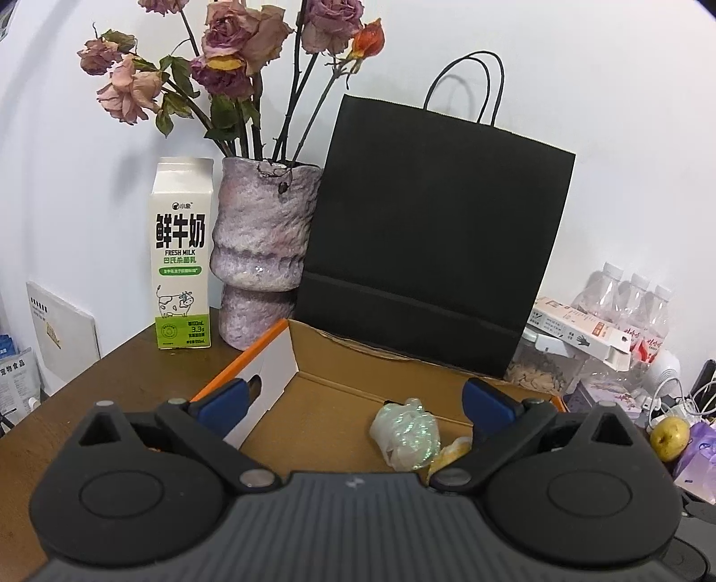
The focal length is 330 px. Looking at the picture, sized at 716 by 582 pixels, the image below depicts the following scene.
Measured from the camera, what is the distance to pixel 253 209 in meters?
0.336

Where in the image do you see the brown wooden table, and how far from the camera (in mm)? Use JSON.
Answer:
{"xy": [112, 381], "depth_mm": 295}

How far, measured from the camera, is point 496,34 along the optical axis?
12.59 inches

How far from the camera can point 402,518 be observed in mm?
48

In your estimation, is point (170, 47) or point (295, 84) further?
point (170, 47)

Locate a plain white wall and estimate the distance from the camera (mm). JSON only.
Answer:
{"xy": [582, 90], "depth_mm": 319}

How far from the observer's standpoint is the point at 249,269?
0.360m

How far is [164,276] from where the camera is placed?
0.342 metres

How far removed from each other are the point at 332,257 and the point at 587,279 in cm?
37.4

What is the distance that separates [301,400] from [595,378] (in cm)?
41.8

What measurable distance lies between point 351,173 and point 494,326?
0.725ft

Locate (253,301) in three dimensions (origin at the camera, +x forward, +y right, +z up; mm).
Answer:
(393, -125, -3)

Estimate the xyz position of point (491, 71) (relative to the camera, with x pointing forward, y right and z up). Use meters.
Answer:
(0.345, 0.180, 0.304)

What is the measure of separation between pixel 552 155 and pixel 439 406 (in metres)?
0.300

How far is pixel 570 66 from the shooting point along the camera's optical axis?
31.1 cm

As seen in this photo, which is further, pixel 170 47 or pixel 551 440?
pixel 170 47

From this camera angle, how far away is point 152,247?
322 mm

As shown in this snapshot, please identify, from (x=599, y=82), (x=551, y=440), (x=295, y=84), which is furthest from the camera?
(x=599, y=82)

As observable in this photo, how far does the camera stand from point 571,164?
0.262 metres

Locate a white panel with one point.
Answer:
(63, 331)
